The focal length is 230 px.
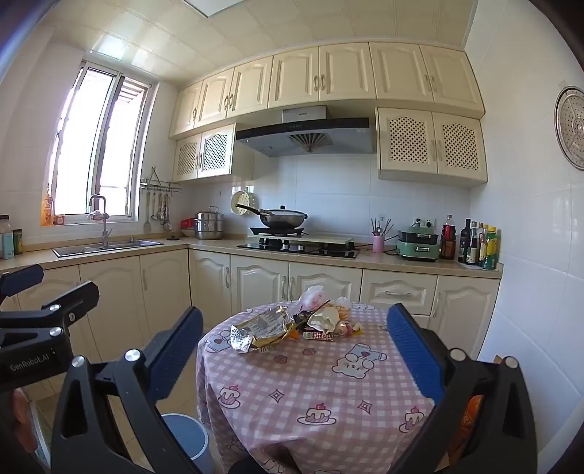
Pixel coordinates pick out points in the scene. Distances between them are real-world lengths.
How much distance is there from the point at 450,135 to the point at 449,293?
990 mm

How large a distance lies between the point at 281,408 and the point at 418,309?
39.92 inches

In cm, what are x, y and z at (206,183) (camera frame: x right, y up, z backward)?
(-87.3, 59.6, -206.0)

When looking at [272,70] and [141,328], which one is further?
[272,70]

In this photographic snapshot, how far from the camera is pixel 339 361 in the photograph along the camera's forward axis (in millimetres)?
414

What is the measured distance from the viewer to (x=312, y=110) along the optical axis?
1326 millimetres

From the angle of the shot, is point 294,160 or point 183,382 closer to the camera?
point 183,382

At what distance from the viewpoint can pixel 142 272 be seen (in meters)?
1.176

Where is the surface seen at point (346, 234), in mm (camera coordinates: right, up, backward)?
(406, 72, -1699)

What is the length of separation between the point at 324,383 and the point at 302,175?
1.674m

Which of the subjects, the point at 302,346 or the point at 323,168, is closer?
the point at 302,346

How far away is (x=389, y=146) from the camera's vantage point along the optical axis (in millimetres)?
1242

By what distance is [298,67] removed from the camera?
127.2 cm

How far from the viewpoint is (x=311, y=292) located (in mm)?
563

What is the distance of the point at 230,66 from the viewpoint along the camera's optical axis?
1.473 m

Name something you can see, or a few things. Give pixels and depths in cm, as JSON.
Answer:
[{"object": "round table", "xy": [329, 383], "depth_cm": 34.2}]

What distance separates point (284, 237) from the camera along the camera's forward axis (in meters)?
1.409

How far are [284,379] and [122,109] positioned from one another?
93.22 inches
